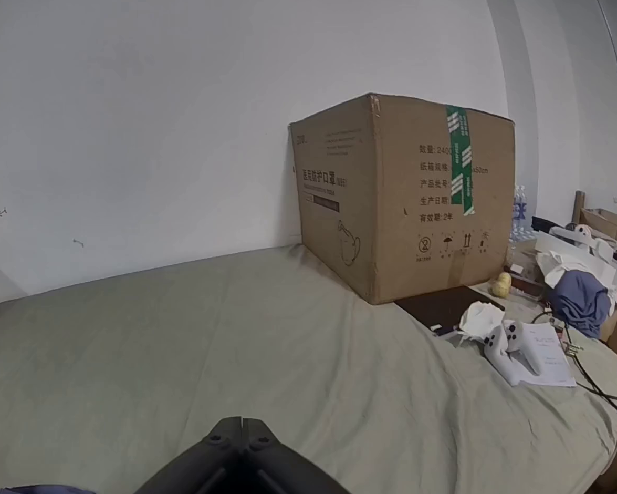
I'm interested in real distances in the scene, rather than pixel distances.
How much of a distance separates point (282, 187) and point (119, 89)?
757 mm

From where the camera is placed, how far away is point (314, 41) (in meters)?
1.084

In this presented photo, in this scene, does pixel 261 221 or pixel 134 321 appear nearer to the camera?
pixel 134 321

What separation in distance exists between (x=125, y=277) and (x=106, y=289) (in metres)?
0.112

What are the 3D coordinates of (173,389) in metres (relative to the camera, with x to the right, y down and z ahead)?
(-0.227, 0.245, 0.435)

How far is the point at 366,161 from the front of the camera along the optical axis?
0.677 m

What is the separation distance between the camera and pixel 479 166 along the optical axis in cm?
73.8

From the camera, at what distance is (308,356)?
0.538 m

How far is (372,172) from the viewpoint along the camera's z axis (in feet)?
2.172

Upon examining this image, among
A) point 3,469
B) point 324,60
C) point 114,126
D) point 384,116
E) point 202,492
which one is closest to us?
point 202,492

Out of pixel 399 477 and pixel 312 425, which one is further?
pixel 312 425

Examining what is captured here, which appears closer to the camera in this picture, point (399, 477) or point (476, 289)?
point (399, 477)

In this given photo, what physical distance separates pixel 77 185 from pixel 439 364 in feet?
4.209

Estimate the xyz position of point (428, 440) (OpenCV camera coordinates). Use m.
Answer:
(0.186, 0.256, 0.346)

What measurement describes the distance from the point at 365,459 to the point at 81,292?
3.513 feet

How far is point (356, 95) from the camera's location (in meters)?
1.215

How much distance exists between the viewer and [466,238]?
0.784m

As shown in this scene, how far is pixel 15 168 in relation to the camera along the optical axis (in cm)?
77.4

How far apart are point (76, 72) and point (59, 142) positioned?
29.1cm

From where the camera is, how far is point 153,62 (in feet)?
2.955

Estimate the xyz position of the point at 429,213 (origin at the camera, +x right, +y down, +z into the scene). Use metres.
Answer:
(0.303, -0.090, 0.719)

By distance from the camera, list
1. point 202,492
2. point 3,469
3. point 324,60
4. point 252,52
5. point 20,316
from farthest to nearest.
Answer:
1. point 324,60
2. point 252,52
3. point 20,316
4. point 3,469
5. point 202,492

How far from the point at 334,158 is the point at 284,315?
45.6 cm
